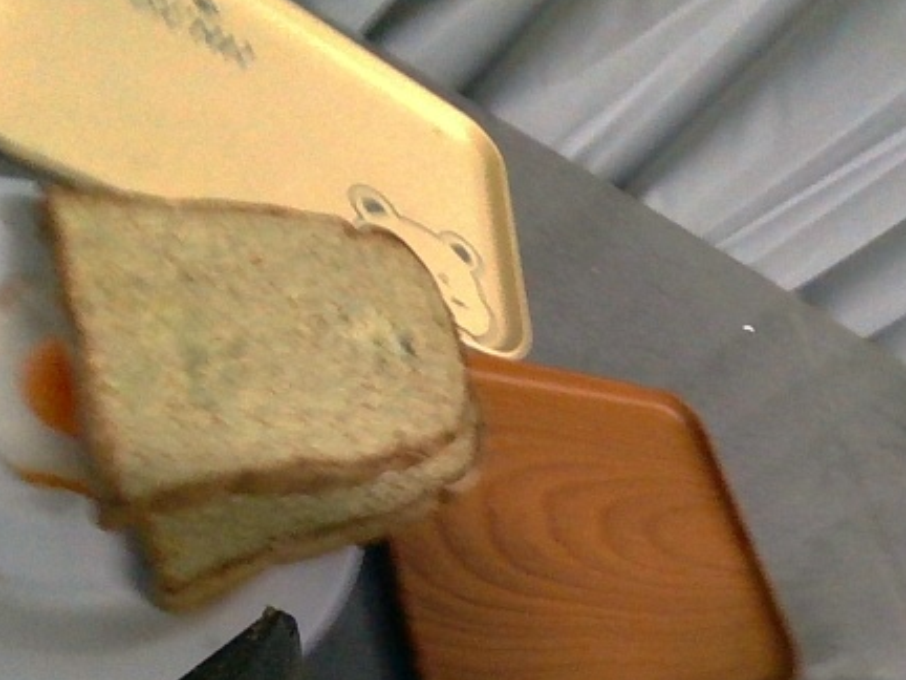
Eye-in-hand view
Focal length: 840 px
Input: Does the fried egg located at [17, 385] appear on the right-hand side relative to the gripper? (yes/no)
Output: No.
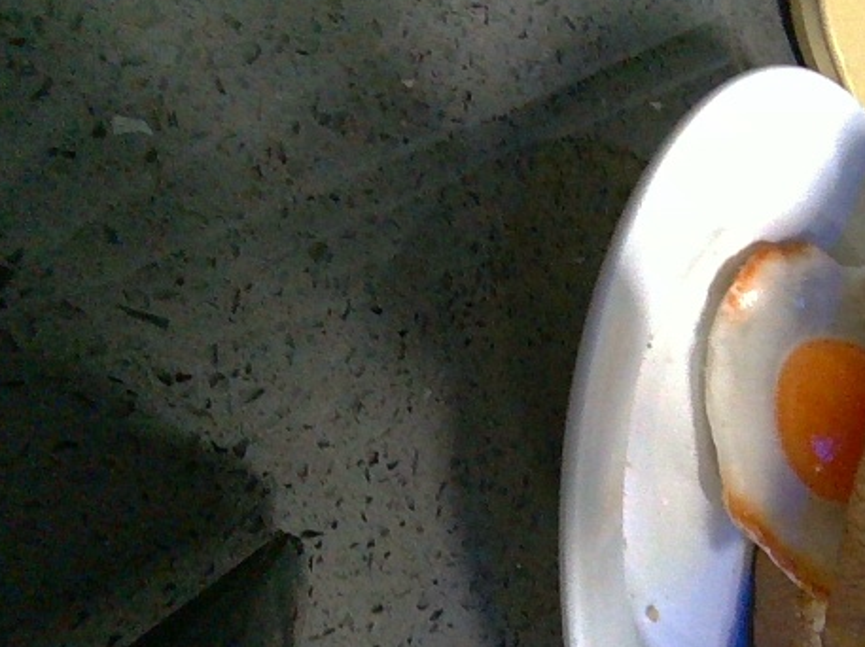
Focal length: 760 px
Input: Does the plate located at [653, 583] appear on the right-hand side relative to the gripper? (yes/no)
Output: Yes.
